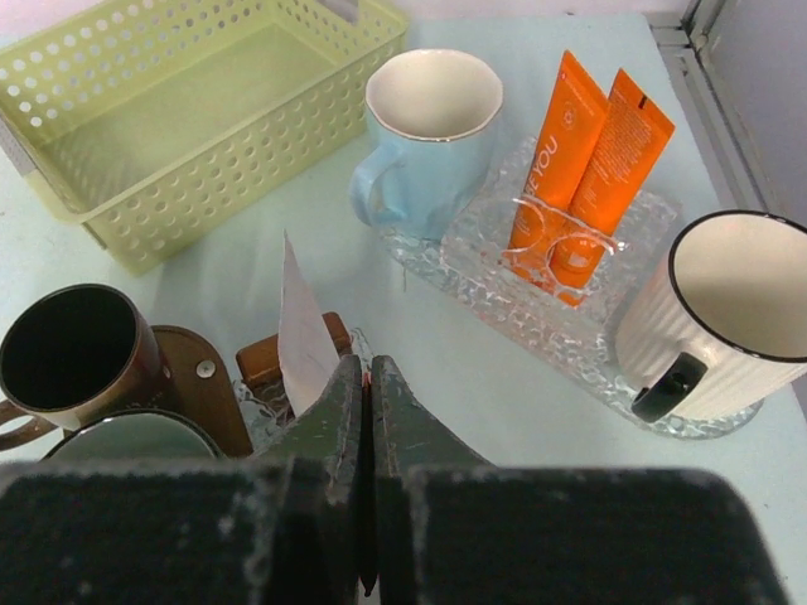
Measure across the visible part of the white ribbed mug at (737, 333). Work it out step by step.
Real span: about 9.1 cm
Edges: (679, 232), (772, 392)
Apparent span = sqrt((772 - 679)^2 + (392 - 232)^2) = 185 px
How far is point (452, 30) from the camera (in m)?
0.541
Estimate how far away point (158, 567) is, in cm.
3.1
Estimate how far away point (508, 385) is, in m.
0.348
